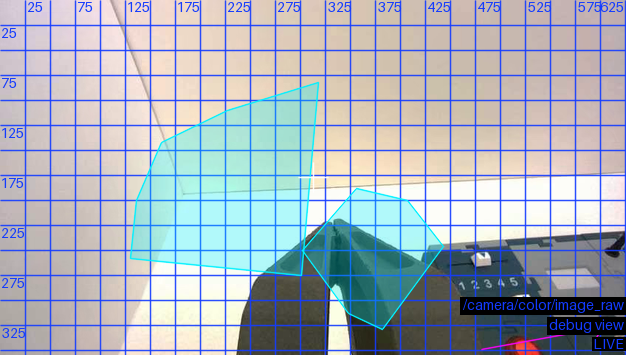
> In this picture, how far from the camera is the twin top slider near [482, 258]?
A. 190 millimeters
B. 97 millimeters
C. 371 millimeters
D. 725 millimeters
C
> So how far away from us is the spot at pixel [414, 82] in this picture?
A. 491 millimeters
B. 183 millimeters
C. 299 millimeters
A
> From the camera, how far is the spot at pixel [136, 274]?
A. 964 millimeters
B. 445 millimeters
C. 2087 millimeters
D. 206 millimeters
B
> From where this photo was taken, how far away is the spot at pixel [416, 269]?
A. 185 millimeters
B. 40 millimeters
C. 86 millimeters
C
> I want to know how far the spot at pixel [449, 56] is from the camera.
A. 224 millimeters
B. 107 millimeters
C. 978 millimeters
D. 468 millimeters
D
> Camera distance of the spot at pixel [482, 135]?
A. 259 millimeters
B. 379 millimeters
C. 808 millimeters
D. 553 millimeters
D
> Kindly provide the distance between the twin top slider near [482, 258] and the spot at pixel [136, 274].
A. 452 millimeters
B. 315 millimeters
A
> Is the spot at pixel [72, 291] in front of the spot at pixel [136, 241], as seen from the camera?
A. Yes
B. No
A
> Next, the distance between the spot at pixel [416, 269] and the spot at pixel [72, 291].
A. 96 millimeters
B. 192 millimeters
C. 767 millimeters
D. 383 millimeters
D
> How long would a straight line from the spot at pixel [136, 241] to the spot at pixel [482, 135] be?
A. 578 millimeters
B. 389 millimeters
A
